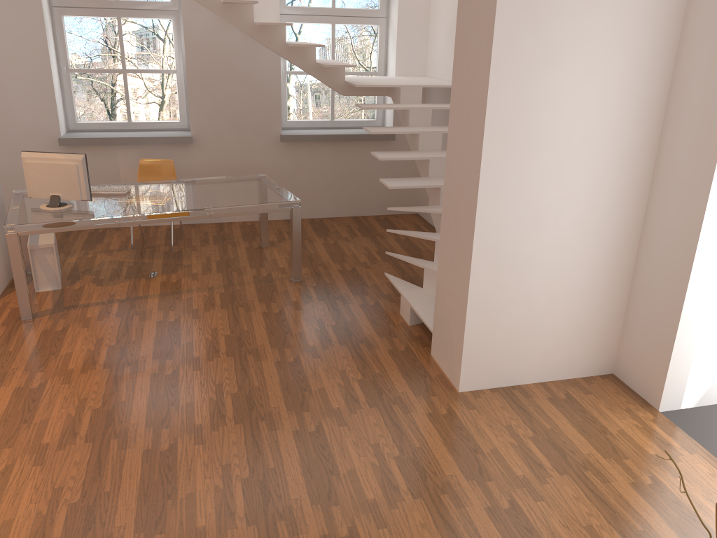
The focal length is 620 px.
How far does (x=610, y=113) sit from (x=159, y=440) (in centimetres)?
308

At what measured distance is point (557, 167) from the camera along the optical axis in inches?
139

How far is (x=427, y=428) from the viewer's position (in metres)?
3.56

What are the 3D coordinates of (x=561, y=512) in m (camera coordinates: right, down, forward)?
(0.97, 1.16, 2.96)

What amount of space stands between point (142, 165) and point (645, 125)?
4.74 meters

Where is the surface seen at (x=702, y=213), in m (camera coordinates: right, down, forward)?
(1.86, -0.30, 3.35)

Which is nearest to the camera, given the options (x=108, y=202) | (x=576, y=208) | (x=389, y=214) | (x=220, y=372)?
(x=576, y=208)

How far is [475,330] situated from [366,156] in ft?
13.0

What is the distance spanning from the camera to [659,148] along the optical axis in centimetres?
363

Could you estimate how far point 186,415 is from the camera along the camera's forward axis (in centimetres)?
361

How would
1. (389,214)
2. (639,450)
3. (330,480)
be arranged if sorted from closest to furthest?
(330,480), (639,450), (389,214)

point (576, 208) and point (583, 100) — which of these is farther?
point (576, 208)

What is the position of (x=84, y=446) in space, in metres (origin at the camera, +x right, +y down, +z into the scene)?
(-1.47, 0.95, 3.32)

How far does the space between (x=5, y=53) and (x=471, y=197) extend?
508cm

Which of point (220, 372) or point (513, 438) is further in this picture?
point (220, 372)

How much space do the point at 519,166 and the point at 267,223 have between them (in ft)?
11.2

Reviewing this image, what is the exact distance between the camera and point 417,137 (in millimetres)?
5643

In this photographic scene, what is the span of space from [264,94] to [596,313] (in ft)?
14.4

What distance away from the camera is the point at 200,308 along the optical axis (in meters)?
4.98

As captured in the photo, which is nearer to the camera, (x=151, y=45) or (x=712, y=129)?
(x=712, y=129)

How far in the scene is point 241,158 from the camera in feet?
22.9

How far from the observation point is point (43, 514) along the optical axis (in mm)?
2857

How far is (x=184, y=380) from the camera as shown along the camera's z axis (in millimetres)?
3974
